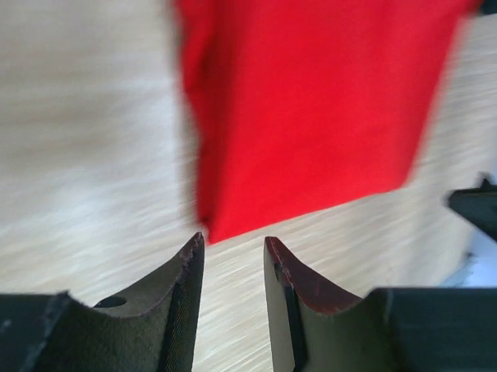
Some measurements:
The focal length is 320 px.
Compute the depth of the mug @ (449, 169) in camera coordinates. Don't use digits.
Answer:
Not found
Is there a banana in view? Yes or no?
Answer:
No
